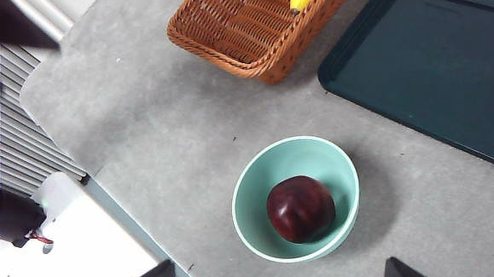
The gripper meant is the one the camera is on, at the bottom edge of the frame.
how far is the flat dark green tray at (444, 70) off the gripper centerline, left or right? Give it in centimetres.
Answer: 17 right
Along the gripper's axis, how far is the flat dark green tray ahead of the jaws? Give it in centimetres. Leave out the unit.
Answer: 30
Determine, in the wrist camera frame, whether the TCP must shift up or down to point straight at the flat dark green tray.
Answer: up
